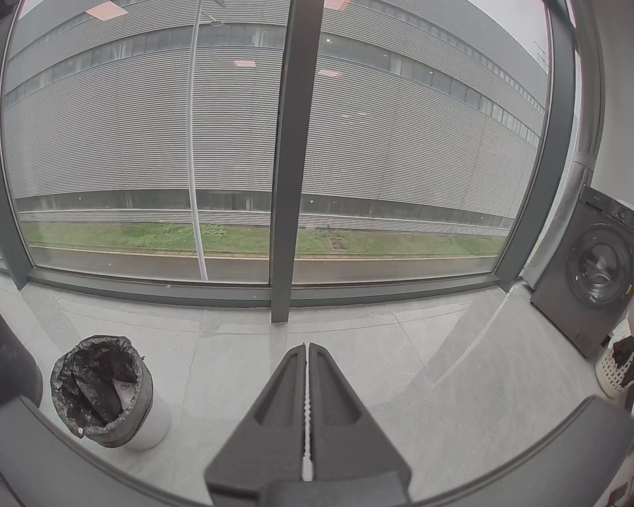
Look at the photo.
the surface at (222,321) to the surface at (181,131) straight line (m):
0.66
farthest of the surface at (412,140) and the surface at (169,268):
surface at (169,268)
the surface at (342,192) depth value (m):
0.69
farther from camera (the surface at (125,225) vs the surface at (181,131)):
surface at (125,225)
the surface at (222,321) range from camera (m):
0.71
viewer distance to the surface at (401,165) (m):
0.68
